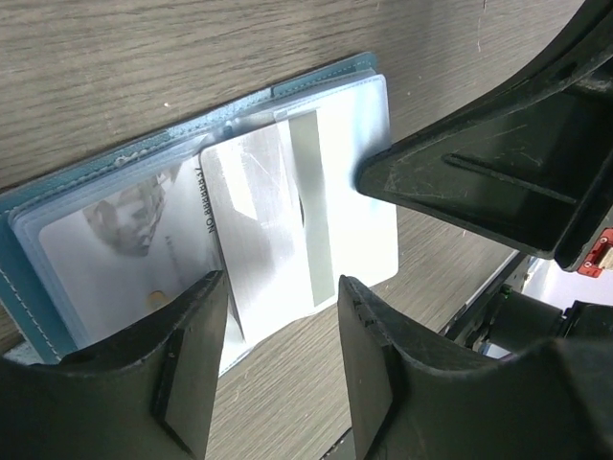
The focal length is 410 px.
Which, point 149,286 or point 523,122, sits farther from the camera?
point 523,122

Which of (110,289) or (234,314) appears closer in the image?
(110,289)

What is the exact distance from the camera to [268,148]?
0.145 meters

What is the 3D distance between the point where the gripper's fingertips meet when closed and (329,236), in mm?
41

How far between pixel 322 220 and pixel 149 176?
0.255 feet

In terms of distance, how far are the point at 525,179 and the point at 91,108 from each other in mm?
151

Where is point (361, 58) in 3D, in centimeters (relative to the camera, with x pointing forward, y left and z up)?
(17.8, -2.3, 7.3)

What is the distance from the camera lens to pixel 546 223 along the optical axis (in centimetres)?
16.5

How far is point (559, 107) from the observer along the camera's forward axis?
0.150m

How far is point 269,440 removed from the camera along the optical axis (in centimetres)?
22.6

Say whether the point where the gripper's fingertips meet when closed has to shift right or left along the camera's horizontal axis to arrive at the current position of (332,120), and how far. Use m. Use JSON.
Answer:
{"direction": "right", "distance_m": 0.020}

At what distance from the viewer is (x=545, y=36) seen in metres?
0.335

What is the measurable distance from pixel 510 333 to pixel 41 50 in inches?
18.11

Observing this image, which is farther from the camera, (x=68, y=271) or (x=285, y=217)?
(x=285, y=217)

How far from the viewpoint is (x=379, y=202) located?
0.193 m

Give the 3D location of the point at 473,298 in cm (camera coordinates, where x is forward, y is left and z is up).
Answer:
(43.0, -17.0, -7.0)

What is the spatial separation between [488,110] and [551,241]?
0.055 m

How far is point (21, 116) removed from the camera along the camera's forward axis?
0.095m

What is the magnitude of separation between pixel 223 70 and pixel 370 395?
10.5cm

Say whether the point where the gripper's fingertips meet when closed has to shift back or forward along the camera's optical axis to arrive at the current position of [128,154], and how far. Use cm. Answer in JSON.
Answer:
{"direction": "back", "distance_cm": 3.2}

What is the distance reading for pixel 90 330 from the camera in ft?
0.389

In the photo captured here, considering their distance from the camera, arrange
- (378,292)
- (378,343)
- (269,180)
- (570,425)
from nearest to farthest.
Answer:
(570,425) < (378,343) < (269,180) < (378,292)

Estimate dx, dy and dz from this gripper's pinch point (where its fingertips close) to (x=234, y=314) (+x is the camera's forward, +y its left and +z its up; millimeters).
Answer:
(14, 19, -15)

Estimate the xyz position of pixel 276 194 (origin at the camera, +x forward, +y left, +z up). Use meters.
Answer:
(0.154, 0.011, 0.013)

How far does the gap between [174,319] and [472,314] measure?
15.06 inches

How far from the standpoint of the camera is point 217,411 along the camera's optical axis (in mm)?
185

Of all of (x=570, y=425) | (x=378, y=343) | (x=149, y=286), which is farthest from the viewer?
(x=149, y=286)
